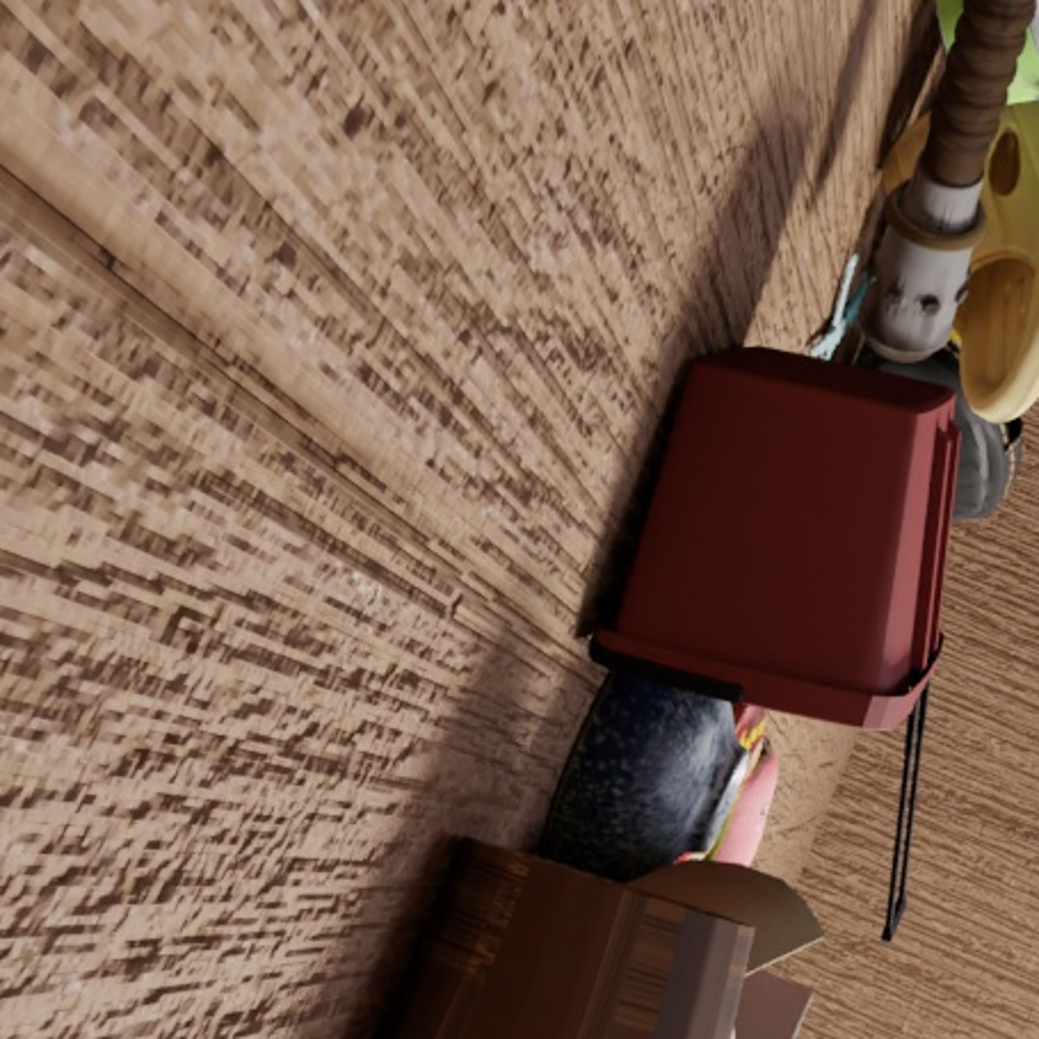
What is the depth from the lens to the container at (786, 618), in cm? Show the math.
Opposite edges: (958, 426), (886, 931)
Actual span across the view ≈ 19.1 cm
Span in pixels = √((958 - 886)² + (931 - 426)²) = 510 px
Focal length ≈ 2100 px
Distance = focal length · actual span / span in pixels = 2100 · 19.1 / 510 = 78.6 cm
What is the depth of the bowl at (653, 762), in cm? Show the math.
Opposite edges: (685, 687), (606, 878)
Actual span across the view ≈ 8.6 cm
Span in pixels = √((685 - 606)² + (878 - 687)²) = 207 px
Distance = focal length · actual span / span in pixels = 2100 · 8.6 / 207 = 87.2 cm
